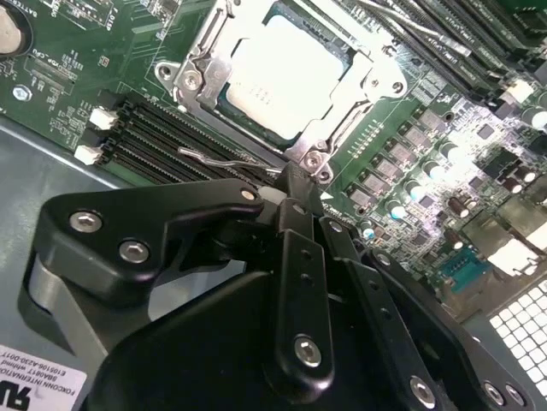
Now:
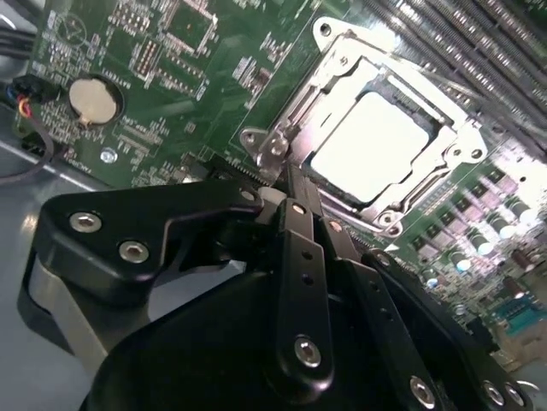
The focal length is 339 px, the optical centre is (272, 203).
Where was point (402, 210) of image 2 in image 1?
[328, 150]
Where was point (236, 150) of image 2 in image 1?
[153, 86]
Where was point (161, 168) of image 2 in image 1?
[79, 107]
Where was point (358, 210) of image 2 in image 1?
[282, 150]
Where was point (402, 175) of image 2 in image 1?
[323, 111]
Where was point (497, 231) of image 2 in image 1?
[429, 174]
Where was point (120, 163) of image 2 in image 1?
[36, 103]
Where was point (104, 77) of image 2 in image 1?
[8, 3]
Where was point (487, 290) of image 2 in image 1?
[429, 245]
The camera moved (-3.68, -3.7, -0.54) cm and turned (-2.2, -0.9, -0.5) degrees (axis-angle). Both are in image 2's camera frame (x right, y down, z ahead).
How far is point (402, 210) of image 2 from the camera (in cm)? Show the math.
In image 1: (328, 150)
Lens distortion: small
With the camera's turn undone = (328, 150) rotated by (2.2, 0.9, 0.5) degrees = (334, 137)
Parallax in y = 137 - 210 = -73 px
Pixels from centre = 137 - 203 = -66 px
Depth = (focal length × move down - pixels from centre × move ahead) / parallax = (339 × (-3.7) - (-66) × (-0.54)) / (-73) = (-1254.3 - 35.64) / (-73) = -1289.94 / (-73) = 17.7 cm
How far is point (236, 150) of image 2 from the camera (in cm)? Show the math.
In image 1: (153, 86)
Lens distortion: small
With the camera's turn undone = (153, 86) rotated by (2.2, 0.9, 0.5) degrees = (158, 71)
Parallax in y = 71 - 150 = -79 px
Pixels from centre = 71 - 203 = -132 px
Depth = (focal length × move down - pixels from centre × move ahead) / parallax = (339 × (-3.7) - (-132) × (-0.54)) / (-79) = (-1254.3 - 71.28) / (-79) = -1325.58 / (-79) = 16.8 cm
